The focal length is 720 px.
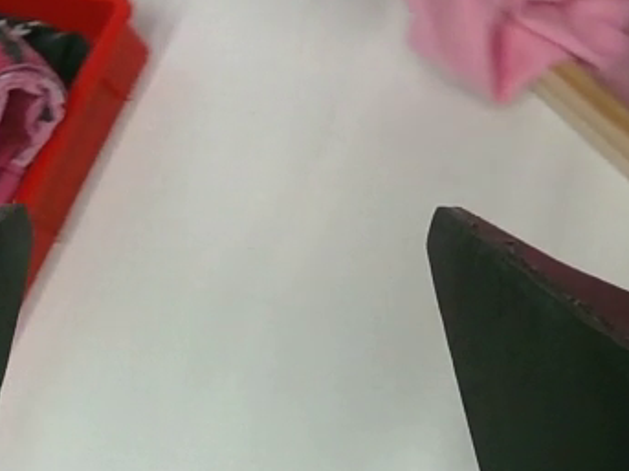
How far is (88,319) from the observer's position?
1.955 ft

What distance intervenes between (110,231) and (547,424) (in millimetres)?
566

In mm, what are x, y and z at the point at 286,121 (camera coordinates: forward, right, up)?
(618, -24, 97)

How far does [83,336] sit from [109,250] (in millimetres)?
78

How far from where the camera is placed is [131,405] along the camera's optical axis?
0.555m

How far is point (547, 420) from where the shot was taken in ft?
0.331

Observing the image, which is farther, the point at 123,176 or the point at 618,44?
the point at 123,176

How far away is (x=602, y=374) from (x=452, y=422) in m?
0.418

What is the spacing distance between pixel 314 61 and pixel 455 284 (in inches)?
20.69

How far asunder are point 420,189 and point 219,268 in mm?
171

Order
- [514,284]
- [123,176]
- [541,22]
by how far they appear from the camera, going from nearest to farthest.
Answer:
[514,284]
[541,22]
[123,176]

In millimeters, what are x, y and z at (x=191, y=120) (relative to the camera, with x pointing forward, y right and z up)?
(650, -114, 105)

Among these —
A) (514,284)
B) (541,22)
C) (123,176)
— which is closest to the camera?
(514,284)

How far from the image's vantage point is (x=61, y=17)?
65.0cm

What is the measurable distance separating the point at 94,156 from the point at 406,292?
0.976ft

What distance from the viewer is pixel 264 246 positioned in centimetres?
57.6

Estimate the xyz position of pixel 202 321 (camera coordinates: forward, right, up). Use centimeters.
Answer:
(56.7, -8.9, -6.9)

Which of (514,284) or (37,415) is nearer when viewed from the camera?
(514,284)

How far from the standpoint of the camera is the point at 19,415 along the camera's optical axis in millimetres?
578

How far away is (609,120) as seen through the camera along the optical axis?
20.25 inches

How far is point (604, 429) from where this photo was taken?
87 mm

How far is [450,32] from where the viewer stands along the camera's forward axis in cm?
46.0

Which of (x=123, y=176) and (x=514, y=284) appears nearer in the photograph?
(x=514, y=284)
